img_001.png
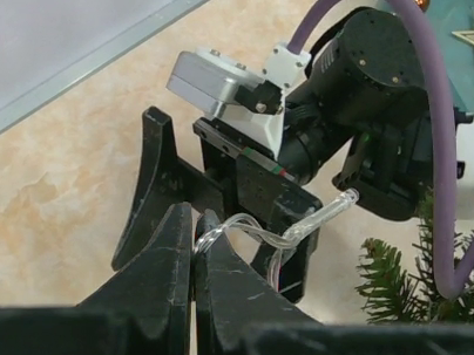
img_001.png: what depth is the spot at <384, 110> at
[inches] 12.8 inches
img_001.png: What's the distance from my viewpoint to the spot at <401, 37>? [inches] 12.5 inches
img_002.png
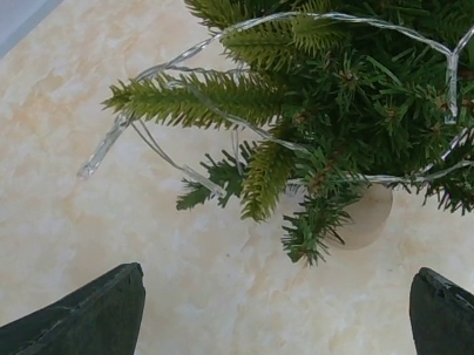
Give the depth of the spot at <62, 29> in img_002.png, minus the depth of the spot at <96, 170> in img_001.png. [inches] 5.5 inches
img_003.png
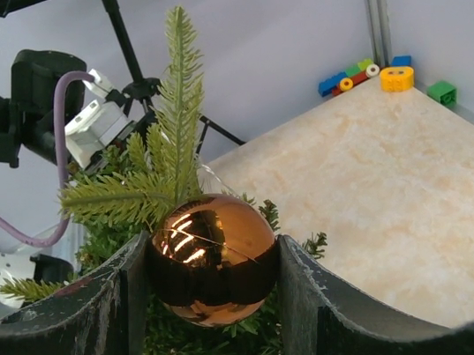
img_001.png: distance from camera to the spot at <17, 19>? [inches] 18.4 inches
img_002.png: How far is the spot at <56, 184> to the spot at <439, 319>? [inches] 20.4 inches
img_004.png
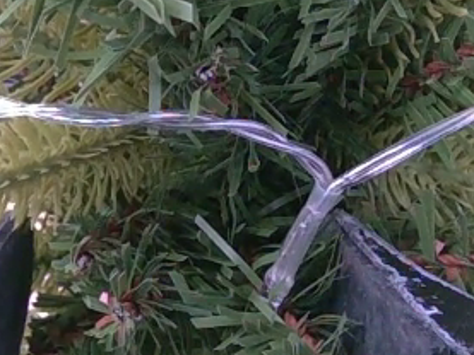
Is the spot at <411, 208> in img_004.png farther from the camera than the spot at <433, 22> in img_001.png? no
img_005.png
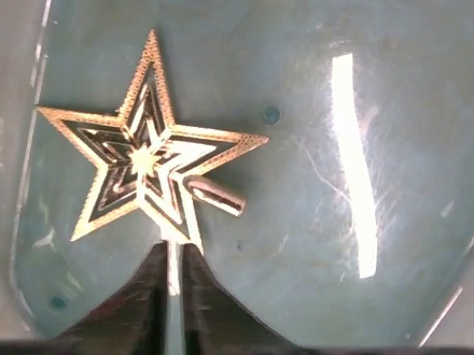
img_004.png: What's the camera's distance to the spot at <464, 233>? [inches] 5.2 inches
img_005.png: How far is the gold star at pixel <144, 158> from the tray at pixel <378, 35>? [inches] 3.9 inches
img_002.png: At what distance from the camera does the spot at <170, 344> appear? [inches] 18.9 inches
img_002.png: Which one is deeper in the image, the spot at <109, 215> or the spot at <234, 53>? the spot at <109, 215>
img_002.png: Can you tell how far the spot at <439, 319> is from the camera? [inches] 4.6 inches
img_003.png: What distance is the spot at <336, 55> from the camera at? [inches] 33.8 inches
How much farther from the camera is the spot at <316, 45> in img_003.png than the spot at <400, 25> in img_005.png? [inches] 25.8 inches
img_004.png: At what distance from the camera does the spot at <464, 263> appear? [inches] 5.1 inches
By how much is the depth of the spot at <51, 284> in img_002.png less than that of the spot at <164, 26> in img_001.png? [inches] 3.6 inches
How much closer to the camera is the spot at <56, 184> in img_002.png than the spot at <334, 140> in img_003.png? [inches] 7.0 inches
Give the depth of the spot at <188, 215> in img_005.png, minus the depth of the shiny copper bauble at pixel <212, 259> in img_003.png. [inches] 3.0 inches
